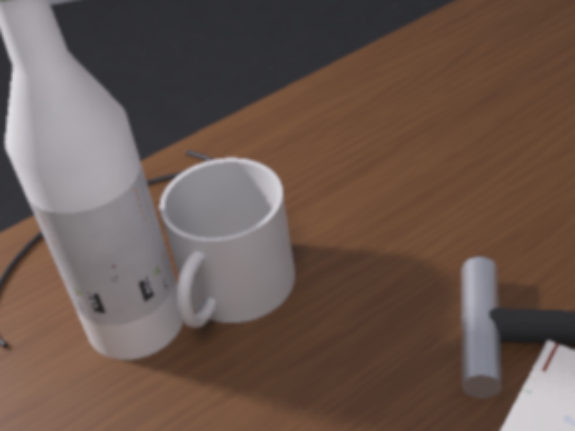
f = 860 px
(1) how far the bottle near (80, 172) from the surface at (147, 350)
[a] 0.174 meters
[b] 0.121 meters
Solution: [a] 0.174 meters
(2) Find the distance between the bottle near (80, 172) and the camera.
[a] 0.254 meters
[b] 0.526 meters
Solution: [b] 0.526 meters
(3) How far away from the viewer does the surface at (449, 55) sit?
[a] 0.259 meters
[b] 0.482 meters
[c] 0.897 meters
Solution: [c] 0.897 meters
(4) Quick one: depth of the surface at (438, 145)?
[a] 1.197 meters
[b] 0.790 meters
Solution: [b] 0.790 meters
(5) How far away does the surface at (156, 44) sit from the point where this was shot?
[a] 0.808 meters
[b] 2.807 meters
[c] 1.506 meters
Solution: [b] 2.807 meters
(6) what is distance of the surface at (188, 238) to the camera
[a] 0.938 meters
[b] 0.606 meters
Solution: [b] 0.606 meters
(7) depth from camera for the surface at (149, 221)
[a] 0.125 meters
[b] 0.351 meters
[c] 0.589 meters
[d] 0.209 meters
Solution: [c] 0.589 meters
(8) Need the closer of the surface at (362, 62) and the surface at (147, 350) to the camera.
[a] the surface at (362, 62)
[b] the surface at (147, 350)
Solution: [b] the surface at (147, 350)
